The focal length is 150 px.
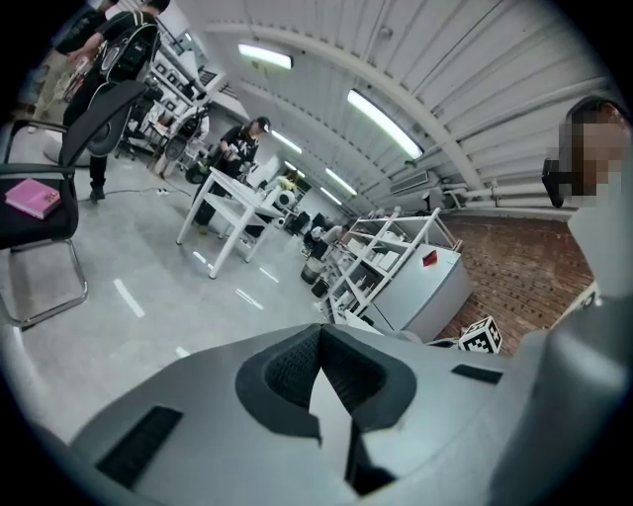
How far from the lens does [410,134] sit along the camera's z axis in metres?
1.723

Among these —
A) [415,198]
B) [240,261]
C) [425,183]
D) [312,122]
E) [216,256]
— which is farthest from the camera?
[312,122]

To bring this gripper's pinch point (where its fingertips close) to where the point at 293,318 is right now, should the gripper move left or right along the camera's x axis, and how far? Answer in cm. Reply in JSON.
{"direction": "left", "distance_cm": 30.0}

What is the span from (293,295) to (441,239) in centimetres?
214.7

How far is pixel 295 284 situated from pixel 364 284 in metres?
1.084

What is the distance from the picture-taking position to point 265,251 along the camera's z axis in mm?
2656

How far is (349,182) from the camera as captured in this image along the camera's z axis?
183.18 inches

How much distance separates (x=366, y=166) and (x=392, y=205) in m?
1.521

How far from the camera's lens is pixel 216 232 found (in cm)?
185.5

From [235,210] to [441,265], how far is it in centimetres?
196.7

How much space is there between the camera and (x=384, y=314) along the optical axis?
1.319m

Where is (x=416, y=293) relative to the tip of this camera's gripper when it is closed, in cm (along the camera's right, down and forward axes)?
(85.1, 32.4, 105.4)

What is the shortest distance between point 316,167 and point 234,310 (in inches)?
194.50

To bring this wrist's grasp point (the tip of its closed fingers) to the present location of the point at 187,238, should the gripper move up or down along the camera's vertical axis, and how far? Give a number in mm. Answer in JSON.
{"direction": "up", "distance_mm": 180}

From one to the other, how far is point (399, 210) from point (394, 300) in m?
1.901

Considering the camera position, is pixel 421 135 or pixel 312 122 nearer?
pixel 421 135

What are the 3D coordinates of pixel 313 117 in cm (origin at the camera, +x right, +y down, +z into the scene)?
(-15.8, -318.9, 287.2)

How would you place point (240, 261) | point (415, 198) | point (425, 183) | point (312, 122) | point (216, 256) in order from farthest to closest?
point (312, 122)
point (415, 198)
point (425, 183)
point (240, 261)
point (216, 256)

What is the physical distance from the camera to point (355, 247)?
318.3 cm

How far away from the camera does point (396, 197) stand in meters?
3.191

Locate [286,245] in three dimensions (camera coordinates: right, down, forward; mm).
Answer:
(-902, -132, 3994)

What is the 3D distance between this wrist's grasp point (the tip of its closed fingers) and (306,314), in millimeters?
1869

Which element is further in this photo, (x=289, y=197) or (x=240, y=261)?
(x=289, y=197)

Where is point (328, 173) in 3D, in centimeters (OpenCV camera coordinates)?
(30.4, -255.2, 462.3)

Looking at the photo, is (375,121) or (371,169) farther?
(371,169)

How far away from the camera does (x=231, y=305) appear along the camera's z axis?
110.4cm

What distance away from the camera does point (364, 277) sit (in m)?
2.189
